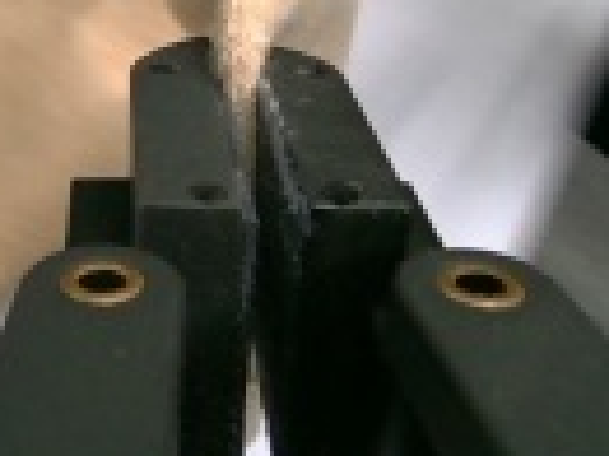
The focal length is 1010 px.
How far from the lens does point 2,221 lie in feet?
0.511

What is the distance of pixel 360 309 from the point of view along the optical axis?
0.085m

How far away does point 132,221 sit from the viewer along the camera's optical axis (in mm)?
91

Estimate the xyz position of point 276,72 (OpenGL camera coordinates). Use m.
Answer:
(-0.003, 0.017, -0.111)

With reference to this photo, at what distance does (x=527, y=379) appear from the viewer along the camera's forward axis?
68mm

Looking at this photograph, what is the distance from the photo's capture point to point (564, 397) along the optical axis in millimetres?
67

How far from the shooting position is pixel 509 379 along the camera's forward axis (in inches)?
2.68

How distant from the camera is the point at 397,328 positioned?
0.251ft

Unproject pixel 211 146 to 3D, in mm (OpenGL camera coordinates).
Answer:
(-9, 7, -92)

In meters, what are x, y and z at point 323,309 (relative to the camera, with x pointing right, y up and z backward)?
(0.001, -0.006, -0.084)

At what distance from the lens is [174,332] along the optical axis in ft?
0.231

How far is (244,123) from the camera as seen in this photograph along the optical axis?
4.14 inches
